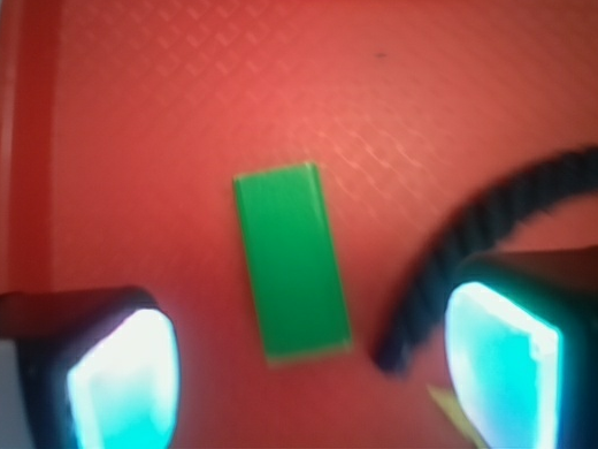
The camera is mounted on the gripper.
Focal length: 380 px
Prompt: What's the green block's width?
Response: Roughly 2.8 centimetres

